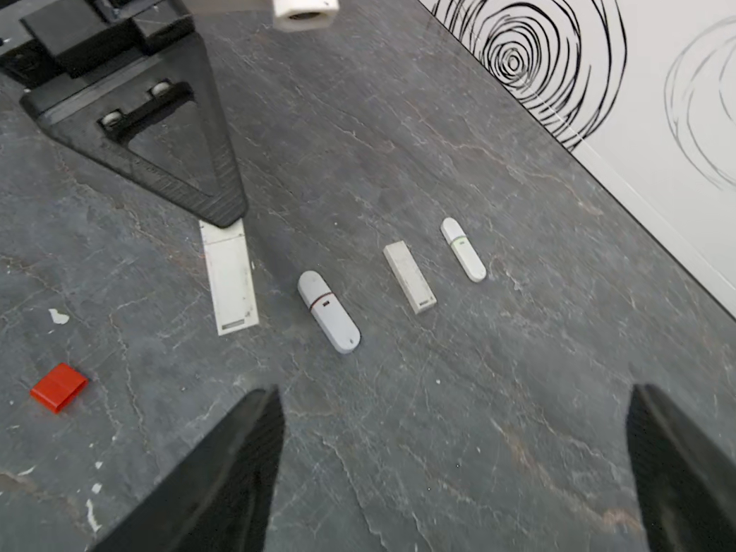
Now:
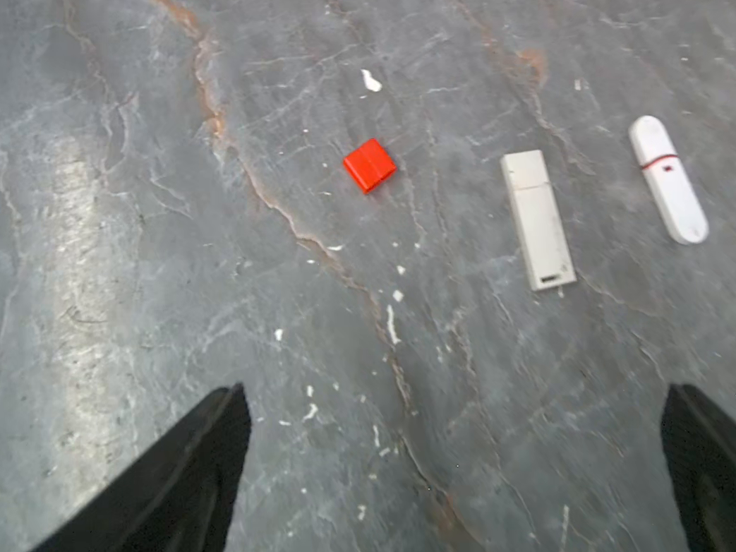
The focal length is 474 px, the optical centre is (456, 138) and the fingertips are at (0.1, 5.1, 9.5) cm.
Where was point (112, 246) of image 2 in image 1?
out of view
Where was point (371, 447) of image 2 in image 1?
out of view
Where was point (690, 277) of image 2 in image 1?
[356, 375]
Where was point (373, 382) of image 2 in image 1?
out of view
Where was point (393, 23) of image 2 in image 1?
[78, 263]
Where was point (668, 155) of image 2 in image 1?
[325, 294]
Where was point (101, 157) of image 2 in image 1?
out of view
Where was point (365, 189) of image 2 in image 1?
[56, 408]
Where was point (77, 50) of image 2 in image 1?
out of view
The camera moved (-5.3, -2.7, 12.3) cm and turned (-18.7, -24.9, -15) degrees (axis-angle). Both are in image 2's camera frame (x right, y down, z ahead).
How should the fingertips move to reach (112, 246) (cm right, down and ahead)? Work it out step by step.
Same point in image 1: out of view, so can't triangulate
Depth by eye ≈ 17.1 cm
Right of the camera ≈ -12.4 cm
Down from the camera ≈ 3.7 cm
Offset = (right, down, depth) − fingertips = (-12.4, 3.7, 17.1) − (0.1, 5.1, 9.5) = (-12.5, -1.4, 7.6) cm
Between the fingers? no
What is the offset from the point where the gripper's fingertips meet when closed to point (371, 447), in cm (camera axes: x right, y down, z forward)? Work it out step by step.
Same point in image 1: out of view, so can't triangulate
Depth by eye ≈ 16.8 cm
Right of the camera ≈ -3.0 cm
Down from the camera ≈ 10.2 cm
Offset = (right, down, depth) − fingertips = (-3.0, 10.2, 16.8) − (0.1, 5.1, 9.5) = (-3.1, 5.1, 7.3) cm
Between the fingers? no
